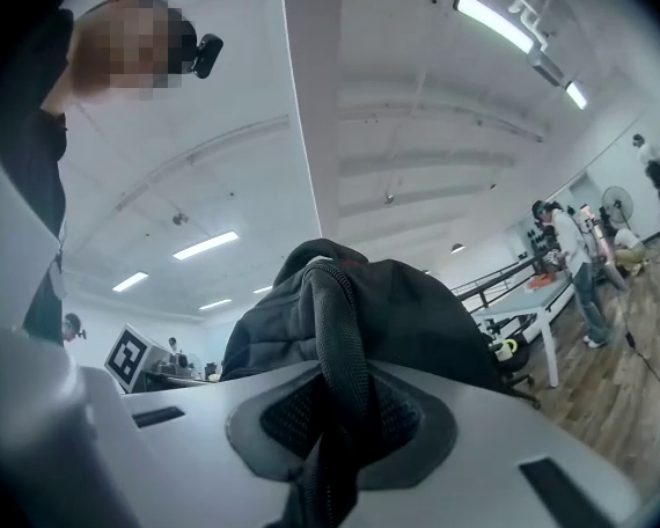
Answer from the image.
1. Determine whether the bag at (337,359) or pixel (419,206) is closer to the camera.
the bag at (337,359)
